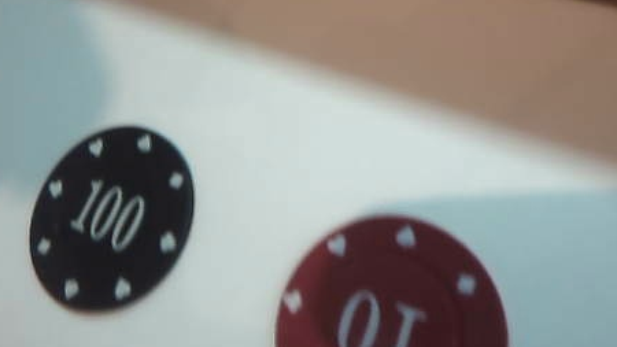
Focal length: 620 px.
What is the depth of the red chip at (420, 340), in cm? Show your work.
True size: about 3.9 cm
Endpoints: (276, 340), (506, 340)
Size in the image = 506 - 276 = 230 px
Distance from the camera = focal length * true size / size in the image = 620 * 3.9 / 230 = 10.5 cm
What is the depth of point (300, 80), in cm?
12.6
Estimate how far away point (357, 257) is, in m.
0.110
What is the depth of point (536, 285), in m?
0.099
